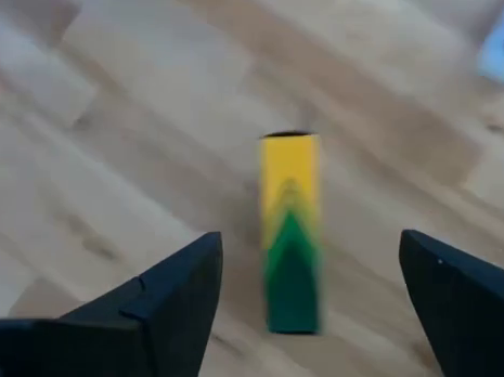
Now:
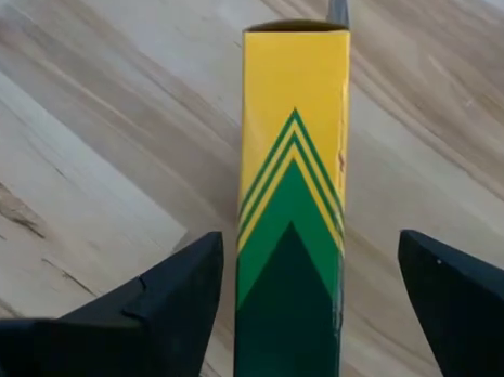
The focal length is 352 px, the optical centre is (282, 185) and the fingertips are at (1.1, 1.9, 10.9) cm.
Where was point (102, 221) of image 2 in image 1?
[158, 246]
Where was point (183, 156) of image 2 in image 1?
[213, 200]
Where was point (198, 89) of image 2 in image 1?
[221, 155]
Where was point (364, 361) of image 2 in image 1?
[347, 331]
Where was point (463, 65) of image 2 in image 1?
[388, 130]
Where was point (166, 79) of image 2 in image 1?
[199, 149]
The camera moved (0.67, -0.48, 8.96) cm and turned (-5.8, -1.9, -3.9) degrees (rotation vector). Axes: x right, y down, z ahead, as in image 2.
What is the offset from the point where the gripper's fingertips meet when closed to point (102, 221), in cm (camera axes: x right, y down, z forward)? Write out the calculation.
Same point in image 1: (158, 246)
Lens distortion: small
Without the rotation = (158, 246) rotated by (5.8, 1.9, 3.9) degrees = (170, 201)
Disparity in x = 170 - 102 = 68 px
Pixels from centre = 170 - 282 = -112 px
Depth = (focal length * move right - pixels from centre * move ahead) / disparity = (352 * 0.67 - (-112) * 8.96) / 68 = (235.84 - (-1003.52)) / 68 = 1239.36 / 68 = 18.2 cm
Right of the camera = (x - centre x) * depth / focal length = (102 - 282) * 18.2 / 352 = -9.3 cm
Down from the camera = (y - centre y) * depth / focal length = (221 - 185) * 18.2 / 352 = 1.9 cm
From the fingertips = (right, down, depth) - fingertips = (-9.3, 1.9, 18.2) - (1.1, 1.9, 10.9) = (-10.4, 0.0, 7.3) cm
Between the fingers? no
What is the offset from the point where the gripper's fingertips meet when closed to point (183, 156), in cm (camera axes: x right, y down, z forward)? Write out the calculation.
Same point in image 1: (213, 200)
Lens distortion: small
Without the rotation = (213, 200) rotated by (5.8, 1.9, 3.9) degrees = (225, 160)
Disparity in x = 225 - 183 = 42 px
Pixels from centre = 225 - 282 = -57 px
Depth = (focal length * move right - pixels from centre * move ahead) / disparity = (352 * 0.67 - (-57) * 8.96) / 42 = (235.84 - (-510.72)) / 42 = 746.56 / 42 = 17.8 cm
Right of the camera = (x - centre x) * depth / focal length = (183 - 282) * 17.8 / 352 = -5.0 cm
Down from the camera = (y - centre y) * depth / focal length = (156 - 185) * 17.8 / 352 = -1.5 cm
From the fingertips = (right, down, depth) - fingertips = (-5.0, -1.5, 17.8) - (1.1, 1.9, 10.9) = (-6.1, -3.4, 6.9) cm
Between the fingers? no
